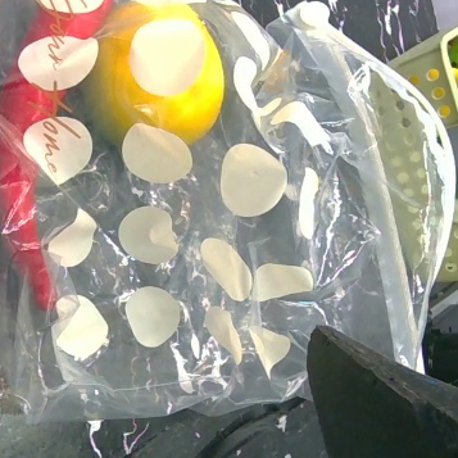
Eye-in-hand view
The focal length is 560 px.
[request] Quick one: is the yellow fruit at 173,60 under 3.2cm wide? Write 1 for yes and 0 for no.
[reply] 0
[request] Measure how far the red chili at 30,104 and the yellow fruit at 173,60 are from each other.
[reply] approx. 5.5cm
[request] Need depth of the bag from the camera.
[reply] approx. 22.5cm
